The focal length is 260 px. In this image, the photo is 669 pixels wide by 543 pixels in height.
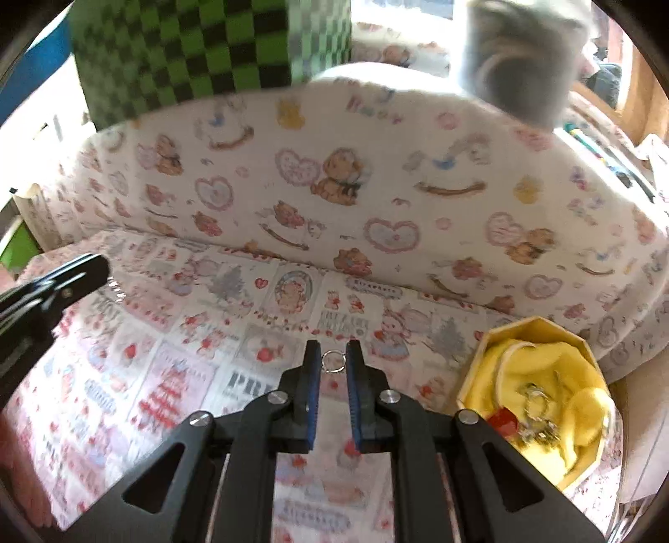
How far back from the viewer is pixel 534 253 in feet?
0.434

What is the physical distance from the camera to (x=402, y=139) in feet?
0.359

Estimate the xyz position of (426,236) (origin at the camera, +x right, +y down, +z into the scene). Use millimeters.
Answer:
(59, -29, 153)

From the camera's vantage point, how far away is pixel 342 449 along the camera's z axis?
124mm

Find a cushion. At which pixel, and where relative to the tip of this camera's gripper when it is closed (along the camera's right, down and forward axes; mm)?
[334, 175], offset (0, -97, 7)

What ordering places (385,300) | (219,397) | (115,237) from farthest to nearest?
(115,237) > (385,300) > (219,397)

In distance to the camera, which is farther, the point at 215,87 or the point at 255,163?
the point at 255,163

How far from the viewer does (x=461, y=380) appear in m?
0.149

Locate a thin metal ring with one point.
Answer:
[333,360]

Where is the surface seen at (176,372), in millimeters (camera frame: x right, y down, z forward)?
(-109, 64, 147)

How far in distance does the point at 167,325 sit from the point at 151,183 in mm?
123

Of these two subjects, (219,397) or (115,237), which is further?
(115,237)

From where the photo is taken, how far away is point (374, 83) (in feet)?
0.305

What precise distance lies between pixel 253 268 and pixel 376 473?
0.572ft

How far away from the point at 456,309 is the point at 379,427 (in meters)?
0.142

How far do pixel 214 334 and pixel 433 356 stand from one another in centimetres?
15.6

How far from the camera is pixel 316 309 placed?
0.184 meters

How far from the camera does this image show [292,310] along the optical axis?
18.3 centimetres

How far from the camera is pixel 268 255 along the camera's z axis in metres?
0.213
